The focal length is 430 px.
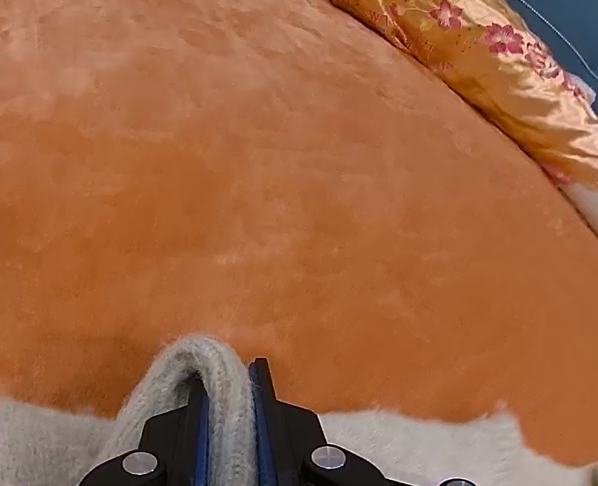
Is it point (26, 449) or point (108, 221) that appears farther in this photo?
point (108, 221)

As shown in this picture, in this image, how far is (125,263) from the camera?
0.493 ft

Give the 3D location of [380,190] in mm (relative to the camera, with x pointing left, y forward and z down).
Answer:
(-57, 298, -37)

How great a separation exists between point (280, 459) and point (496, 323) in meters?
0.243

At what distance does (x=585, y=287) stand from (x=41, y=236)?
579 millimetres

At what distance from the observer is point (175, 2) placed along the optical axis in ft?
1.163

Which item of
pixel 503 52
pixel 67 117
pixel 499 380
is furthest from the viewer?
pixel 503 52

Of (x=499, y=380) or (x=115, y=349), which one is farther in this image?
(x=499, y=380)

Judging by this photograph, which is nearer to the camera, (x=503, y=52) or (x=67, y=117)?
(x=67, y=117)

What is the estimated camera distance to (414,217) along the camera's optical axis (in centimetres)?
30.2

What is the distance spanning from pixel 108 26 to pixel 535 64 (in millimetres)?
757

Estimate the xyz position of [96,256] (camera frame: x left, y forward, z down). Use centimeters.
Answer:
(7.3, 14.5, 0.5)

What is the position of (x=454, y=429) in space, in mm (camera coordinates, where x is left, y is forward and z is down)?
(-72, 171, 80)

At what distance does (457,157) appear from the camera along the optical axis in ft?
1.505

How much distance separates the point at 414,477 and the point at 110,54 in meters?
0.281

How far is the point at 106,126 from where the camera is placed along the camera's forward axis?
0.630 feet

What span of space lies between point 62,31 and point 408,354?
0.285 meters

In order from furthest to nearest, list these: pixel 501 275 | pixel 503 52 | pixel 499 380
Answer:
pixel 503 52 → pixel 501 275 → pixel 499 380

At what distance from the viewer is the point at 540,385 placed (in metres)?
0.263

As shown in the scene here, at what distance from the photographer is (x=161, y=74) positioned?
250 mm

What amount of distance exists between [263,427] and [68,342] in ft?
0.237

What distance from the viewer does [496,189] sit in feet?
1.546

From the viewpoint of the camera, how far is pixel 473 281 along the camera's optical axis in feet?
0.959
